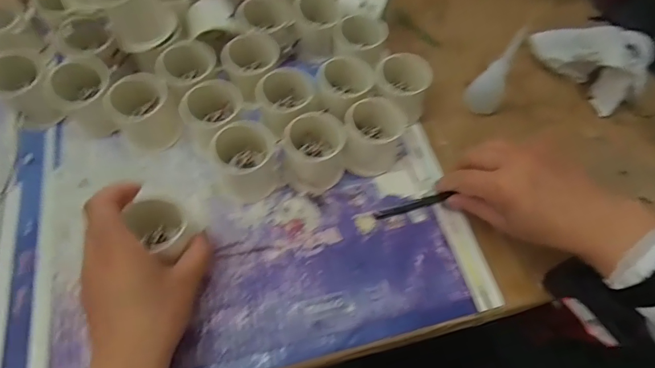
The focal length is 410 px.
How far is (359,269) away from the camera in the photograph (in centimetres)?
34.5

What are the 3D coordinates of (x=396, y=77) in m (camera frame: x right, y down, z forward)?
(0.071, -0.109, 0.416)

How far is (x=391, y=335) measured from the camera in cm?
32.4

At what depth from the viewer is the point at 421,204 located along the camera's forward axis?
0.371 metres

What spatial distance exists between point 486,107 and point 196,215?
0.310 metres

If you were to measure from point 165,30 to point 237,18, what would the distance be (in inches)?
2.81

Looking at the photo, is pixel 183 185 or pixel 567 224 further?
pixel 183 185

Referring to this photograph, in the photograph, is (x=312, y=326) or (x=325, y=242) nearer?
(x=312, y=326)

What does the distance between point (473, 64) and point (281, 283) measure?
0.323 m

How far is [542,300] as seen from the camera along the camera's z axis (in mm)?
334

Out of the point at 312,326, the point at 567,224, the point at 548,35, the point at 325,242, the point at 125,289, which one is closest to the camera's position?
the point at 125,289

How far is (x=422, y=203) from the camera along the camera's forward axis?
14.60 inches

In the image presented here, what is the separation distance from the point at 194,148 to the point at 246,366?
0.205 m

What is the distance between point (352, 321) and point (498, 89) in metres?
0.269

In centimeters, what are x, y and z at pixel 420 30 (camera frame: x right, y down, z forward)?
(11.2, -18.4, 48.7)

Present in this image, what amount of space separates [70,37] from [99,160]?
0.389ft

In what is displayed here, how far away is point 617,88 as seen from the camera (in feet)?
1.397

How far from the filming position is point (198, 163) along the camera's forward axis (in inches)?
15.23

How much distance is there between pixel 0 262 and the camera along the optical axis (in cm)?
33.2

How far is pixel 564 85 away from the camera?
459 millimetres

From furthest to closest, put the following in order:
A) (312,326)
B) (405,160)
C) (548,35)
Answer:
(548,35) → (405,160) → (312,326)

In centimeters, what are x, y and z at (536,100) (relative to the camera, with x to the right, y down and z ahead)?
(23.2, -9.3, 45.2)
